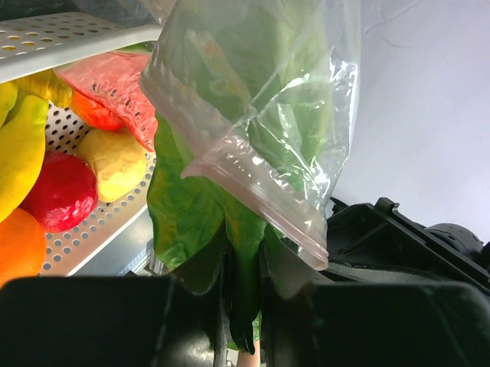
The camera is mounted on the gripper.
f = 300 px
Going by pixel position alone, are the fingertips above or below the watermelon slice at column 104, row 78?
Below
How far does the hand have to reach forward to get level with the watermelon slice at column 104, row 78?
11.8 centimeters
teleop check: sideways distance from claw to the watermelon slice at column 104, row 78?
Left by 10.4 centimeters
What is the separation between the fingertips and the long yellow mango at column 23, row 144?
18.6 centimeters
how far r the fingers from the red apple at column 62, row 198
20.3 centimeters
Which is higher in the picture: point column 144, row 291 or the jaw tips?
The jaw tips
